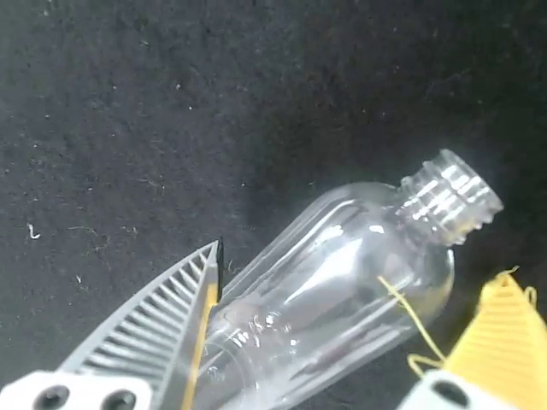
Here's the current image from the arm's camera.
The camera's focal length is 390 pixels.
What is the distance between the camera and the spot at column 301, row 15? 4.5in
Find the depth of the spot at column 482, row 286. 4.6in
Let me know the depth of the spot at column 190, row 205. 6.0in
Tell me if the spot at column 61, row 113 is farther away than the spot at column 385, row 373. yes
